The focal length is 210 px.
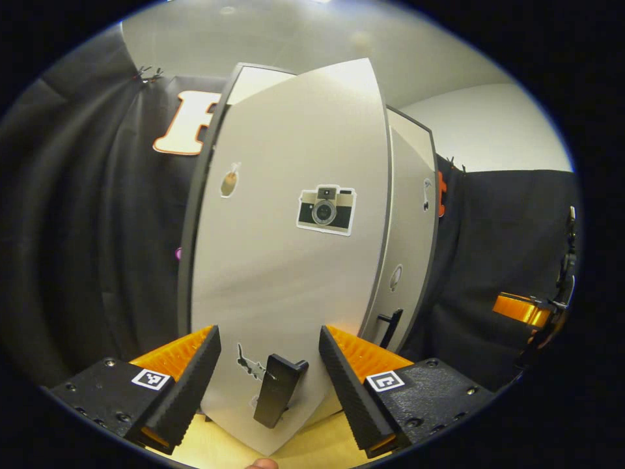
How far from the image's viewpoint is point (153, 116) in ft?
1.470

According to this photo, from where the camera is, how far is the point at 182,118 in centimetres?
48.9

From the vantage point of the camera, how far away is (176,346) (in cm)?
8.6

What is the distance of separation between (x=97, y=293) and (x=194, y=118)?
0.729 m

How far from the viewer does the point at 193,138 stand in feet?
1.686

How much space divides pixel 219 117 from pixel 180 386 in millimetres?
363

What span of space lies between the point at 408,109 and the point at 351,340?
247.2 centimetres

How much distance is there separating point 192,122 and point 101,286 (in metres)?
0.678

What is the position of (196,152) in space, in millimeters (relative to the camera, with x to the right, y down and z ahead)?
(-346, -294, 524)

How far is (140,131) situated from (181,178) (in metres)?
0.277

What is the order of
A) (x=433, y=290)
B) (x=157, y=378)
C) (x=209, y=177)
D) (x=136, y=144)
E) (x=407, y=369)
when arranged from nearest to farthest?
(x=157, y=378) < (x=407, y=369) < (x=209, y=177) < (x=136, y=144) < (x=433, y=290)

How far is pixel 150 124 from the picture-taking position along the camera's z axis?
44.8cm

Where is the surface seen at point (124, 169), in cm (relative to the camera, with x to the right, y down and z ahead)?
(-57.4, -24.4, 42.1)

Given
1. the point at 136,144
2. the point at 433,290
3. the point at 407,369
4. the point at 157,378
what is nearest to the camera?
the point at 157,378

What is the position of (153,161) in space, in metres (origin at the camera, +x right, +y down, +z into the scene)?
(-0.485, -0.272, 0.478)

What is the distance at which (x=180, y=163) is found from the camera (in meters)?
0.517

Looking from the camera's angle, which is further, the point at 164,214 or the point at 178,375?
the point at 164,214

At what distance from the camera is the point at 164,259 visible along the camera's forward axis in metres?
0.522

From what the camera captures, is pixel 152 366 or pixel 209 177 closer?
pixel 152 366

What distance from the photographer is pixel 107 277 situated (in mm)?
392

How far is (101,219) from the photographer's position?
1.235 feet

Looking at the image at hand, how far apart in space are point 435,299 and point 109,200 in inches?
55.34

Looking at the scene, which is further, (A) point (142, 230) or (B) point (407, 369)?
(A) point (142, 230)
